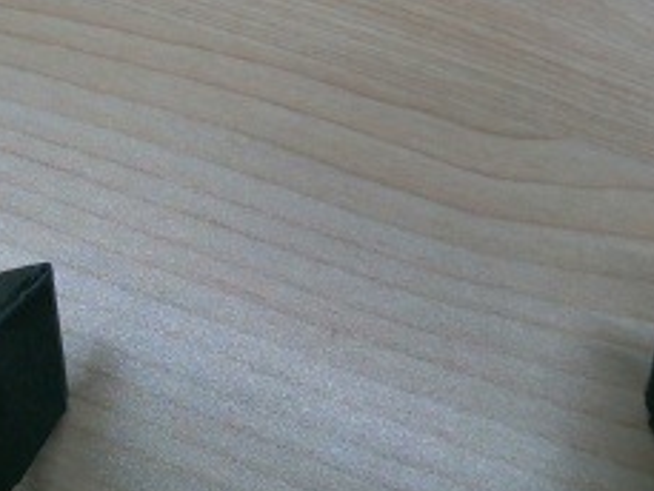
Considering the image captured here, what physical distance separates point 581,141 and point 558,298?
0.035m

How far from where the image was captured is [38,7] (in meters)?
0.137

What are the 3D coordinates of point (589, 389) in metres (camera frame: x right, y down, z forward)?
(0.043, 0.024, 0.104)

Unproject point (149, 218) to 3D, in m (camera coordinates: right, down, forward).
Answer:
(-0.033, -0.005, 0.115)

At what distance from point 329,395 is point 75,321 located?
0.046 m

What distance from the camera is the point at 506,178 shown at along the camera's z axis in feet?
0.398

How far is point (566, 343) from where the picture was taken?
0.108 m

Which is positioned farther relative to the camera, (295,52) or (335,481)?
(295,52)

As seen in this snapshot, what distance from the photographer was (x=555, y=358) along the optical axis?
0.349ft

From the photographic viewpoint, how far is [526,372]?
0.105 meters

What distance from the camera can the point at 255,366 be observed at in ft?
0.341

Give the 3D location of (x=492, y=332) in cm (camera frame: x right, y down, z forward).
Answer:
(2.8, 1.5, 10.8)

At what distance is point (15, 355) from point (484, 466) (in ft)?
0.231

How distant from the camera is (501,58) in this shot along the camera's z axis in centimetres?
13.4

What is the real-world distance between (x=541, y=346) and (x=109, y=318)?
0.244 feet

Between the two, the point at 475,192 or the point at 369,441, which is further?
the point at 475,192

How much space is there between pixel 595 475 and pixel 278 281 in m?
0.060

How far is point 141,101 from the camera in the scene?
0.414 feet

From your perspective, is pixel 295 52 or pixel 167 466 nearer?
pixel 167 466

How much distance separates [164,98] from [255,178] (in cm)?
2.7

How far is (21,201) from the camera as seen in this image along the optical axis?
0.379 feet
